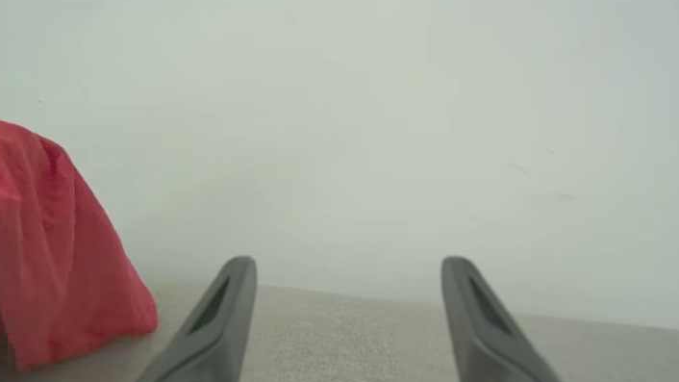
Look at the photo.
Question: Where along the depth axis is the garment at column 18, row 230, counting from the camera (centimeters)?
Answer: 22.6 cm

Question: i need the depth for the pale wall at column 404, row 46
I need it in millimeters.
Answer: 514 mm

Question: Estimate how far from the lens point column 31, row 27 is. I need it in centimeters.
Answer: 57.3 cm

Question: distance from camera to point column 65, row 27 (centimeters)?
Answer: 56.7 cm

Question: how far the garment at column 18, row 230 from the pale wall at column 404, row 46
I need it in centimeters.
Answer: 40.3 cm

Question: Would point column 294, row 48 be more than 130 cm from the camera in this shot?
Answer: No

